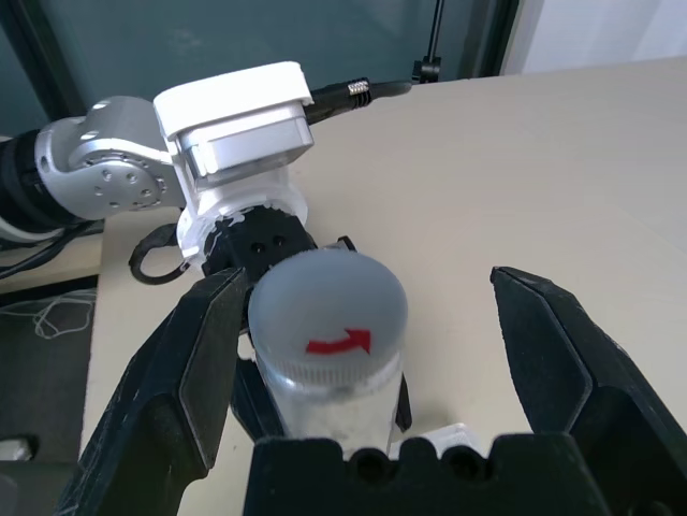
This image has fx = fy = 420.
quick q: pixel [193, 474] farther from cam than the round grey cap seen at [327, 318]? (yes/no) No
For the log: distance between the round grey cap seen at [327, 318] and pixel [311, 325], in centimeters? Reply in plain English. The estimated distance from pixel [311, 325] to the round grey cap seen at [327, 318] is 0.5cm.
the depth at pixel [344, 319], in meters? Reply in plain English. The camera is separated from pixel [344, 319] by 0.127m.
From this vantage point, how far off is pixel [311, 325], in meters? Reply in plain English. From where the picture was taken, pixel [311, 325] is about 0.126m away.
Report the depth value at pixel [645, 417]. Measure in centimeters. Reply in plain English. Pixel [645, 417] has a depth from the camera of 6.8cm.
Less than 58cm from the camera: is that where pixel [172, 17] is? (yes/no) No
